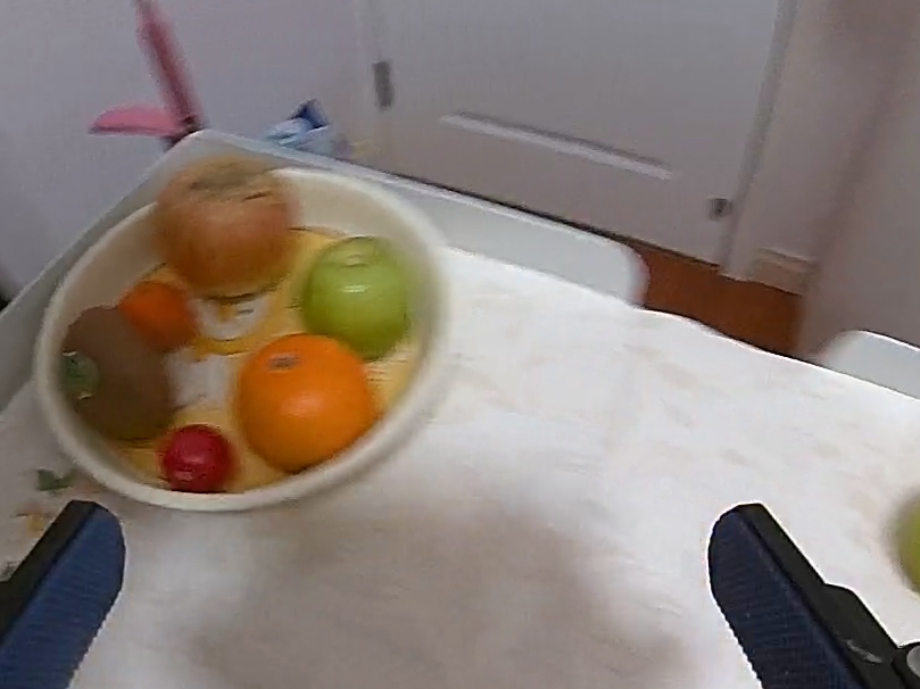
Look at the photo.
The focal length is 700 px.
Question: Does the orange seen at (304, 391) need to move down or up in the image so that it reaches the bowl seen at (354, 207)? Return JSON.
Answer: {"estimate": "up"}

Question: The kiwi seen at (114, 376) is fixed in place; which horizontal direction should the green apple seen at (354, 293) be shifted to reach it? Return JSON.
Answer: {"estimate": "left"}

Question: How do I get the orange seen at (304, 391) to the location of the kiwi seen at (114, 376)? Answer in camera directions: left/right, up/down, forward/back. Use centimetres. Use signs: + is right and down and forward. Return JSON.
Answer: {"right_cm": -8.4, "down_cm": -0.2, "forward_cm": 1.7}

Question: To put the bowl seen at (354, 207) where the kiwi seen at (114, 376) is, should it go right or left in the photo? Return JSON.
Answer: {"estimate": "left"}

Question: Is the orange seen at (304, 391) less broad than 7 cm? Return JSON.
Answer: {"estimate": true}

